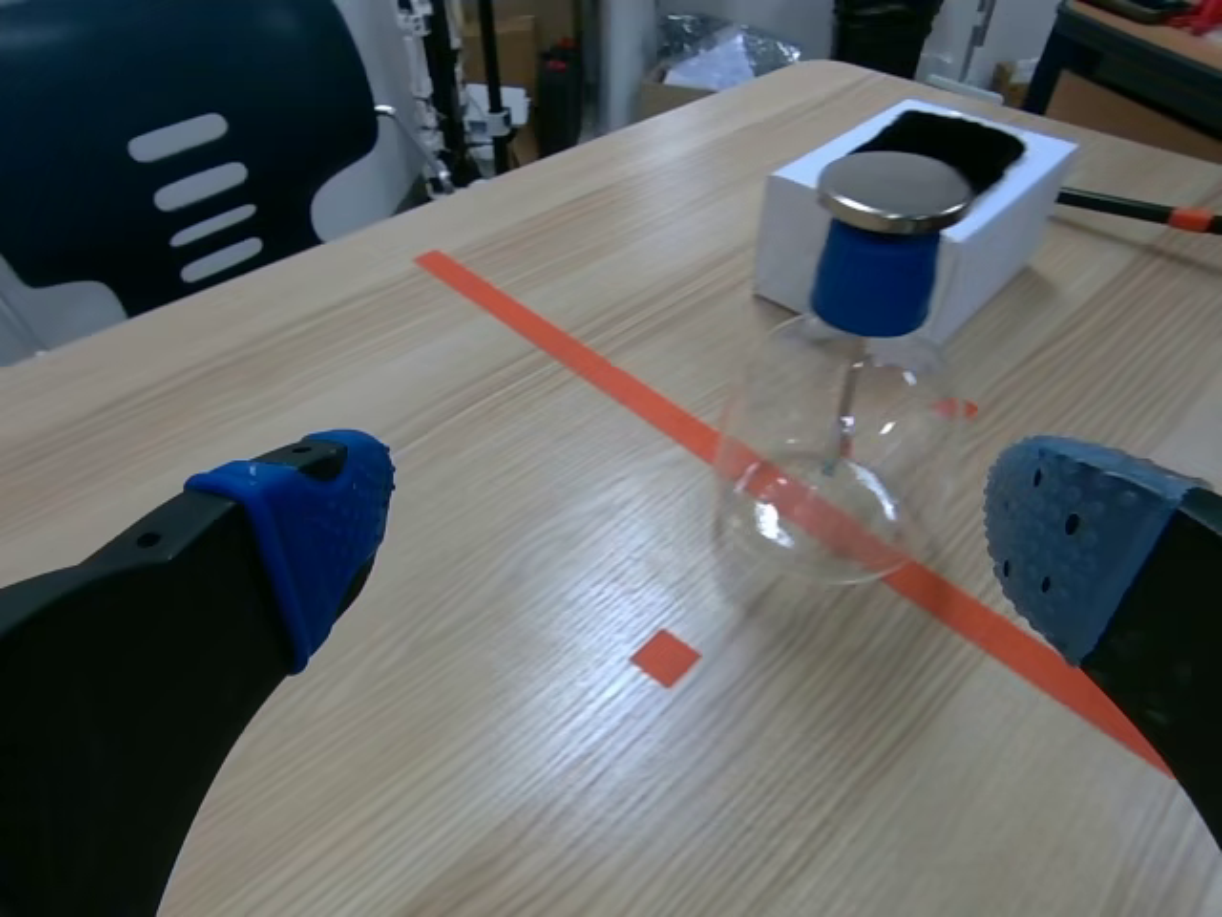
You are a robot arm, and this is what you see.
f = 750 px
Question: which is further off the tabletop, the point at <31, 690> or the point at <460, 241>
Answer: point at <31, 690>

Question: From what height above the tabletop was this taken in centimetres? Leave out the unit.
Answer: 25

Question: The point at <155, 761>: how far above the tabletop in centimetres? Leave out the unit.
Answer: 18

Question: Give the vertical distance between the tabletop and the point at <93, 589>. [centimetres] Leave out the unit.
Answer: 20

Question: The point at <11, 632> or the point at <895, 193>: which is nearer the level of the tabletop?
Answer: point at <895, 193>

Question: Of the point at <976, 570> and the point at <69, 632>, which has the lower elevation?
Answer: point at <976, 570>

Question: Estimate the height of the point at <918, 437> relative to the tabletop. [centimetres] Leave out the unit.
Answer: 7

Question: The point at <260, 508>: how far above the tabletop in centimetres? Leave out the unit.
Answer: 19

